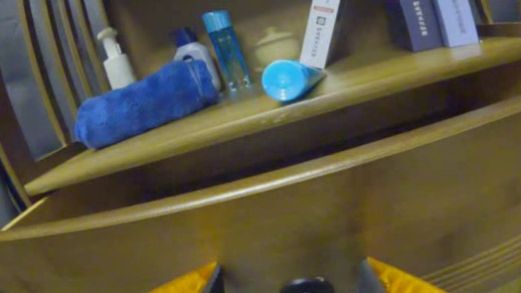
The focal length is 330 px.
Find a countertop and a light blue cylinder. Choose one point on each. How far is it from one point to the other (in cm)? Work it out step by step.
Countertop: pixel (403, 71), depth ≈ 24.2 cm
Light blue cylinder: pixel (289, 78), depth ≈ 23.0 cm
Offset in the image plane ≈ 9.0 cm
Depth offset = 24.2 − 23.0 = 1.2 cm
Straight-line distance = √(offset in the image plane² + depth offset²) = √(9.0² + 1.2²) = 9.1 cm
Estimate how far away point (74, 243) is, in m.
0.140
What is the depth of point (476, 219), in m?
0.142
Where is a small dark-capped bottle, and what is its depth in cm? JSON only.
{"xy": [190, 51], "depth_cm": 50.0}
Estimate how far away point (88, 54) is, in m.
0.433
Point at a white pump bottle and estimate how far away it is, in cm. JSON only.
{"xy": [114, 60], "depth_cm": 45.8}
